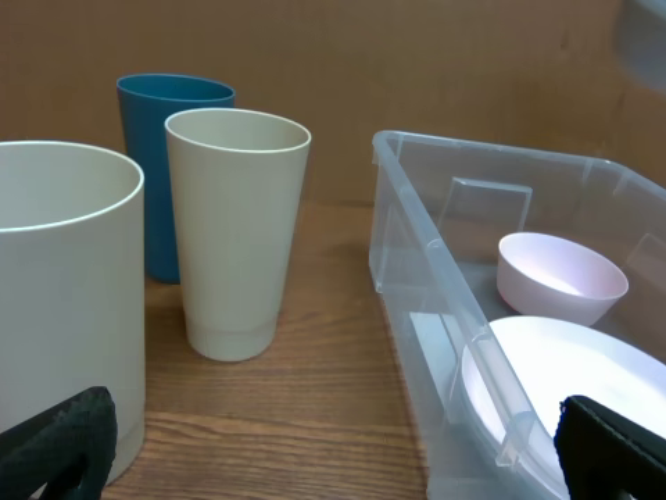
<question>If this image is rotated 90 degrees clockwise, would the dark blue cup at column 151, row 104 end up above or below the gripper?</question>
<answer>above</answer>
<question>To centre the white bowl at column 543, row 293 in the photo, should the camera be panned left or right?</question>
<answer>right</answer>
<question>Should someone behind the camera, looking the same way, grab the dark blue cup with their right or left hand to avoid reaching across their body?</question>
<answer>left</answer>
